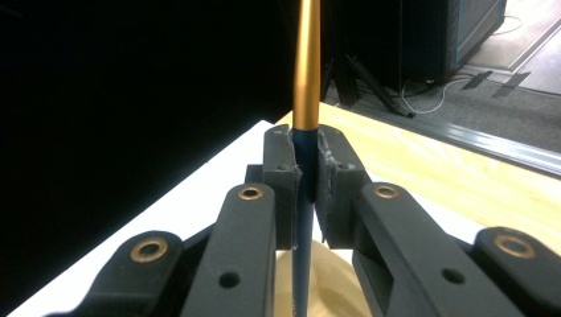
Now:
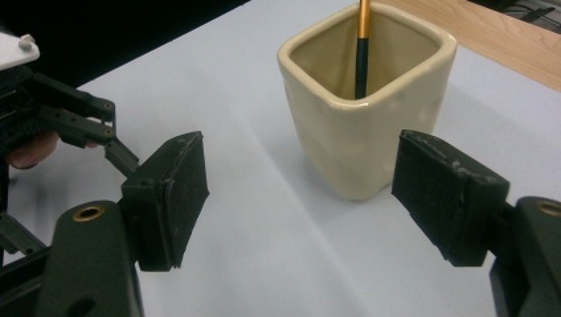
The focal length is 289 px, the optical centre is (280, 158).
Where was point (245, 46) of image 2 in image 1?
[213, 211]
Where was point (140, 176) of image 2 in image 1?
on the gripper
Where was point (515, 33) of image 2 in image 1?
[459, 163]
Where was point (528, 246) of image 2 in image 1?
on the gripper
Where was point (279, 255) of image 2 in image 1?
out of view
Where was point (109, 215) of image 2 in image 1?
on the gripper
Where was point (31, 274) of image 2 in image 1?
on the gripper
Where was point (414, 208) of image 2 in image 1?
on the gripper
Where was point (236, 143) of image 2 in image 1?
out of view
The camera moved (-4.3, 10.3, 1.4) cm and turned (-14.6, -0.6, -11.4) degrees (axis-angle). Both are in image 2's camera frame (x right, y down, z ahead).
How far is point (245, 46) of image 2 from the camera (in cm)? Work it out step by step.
Match in image 1: (213, 211)
Lens distortion: small
Without the rotation = (213, 211) rotated by (14.6, 0.6, 11.4) degrees = (215, 123)
Shift in y = 123 - 46 = 77 px
Pixels from centre = 123 - 158 = -35 px
Depth = (focal length * move down - pixels from centre * move ahead) / shift = (289 * 10.3 - (-35) * 1.4) / 77 = (2976.7 - (-49)) / 77 = 3025.7 / 77 = 39.3 cm
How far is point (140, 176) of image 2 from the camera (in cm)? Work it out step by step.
Match in image 1: it moves with the camera, so can't triangulate
Estimated depth ~ 7.2 cm
